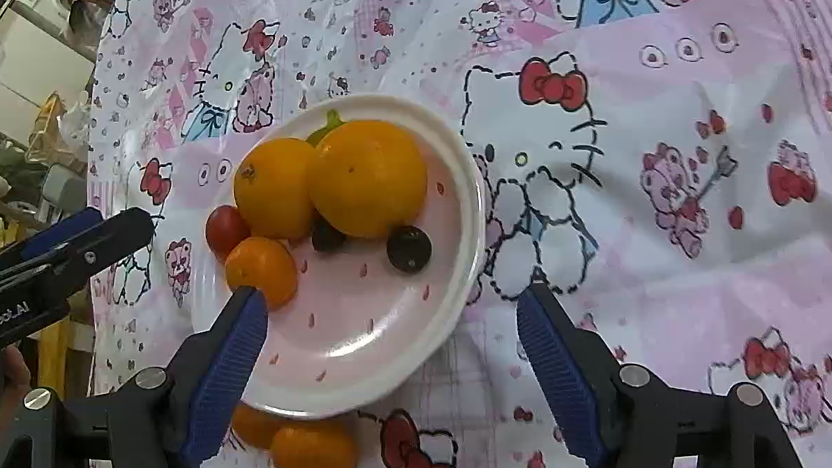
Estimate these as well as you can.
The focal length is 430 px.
Would moving the small orange at pixel <260, 262> left or right bring it to the horizontal centre of the image? -> Right
Up or down in the image: which way must the dark round fruit at pixel <407, 246> move to reach the plate at pixel <360, 325>? -> Down
left or right: which way must the red tomato at pixel <225, 231> shift to be centred horizontally in the frame? -> Right
The plate at pixel <360, 325> is the destination. Which way should the red tomato at pixel <225, 231> be pushed: left or right? -> Right
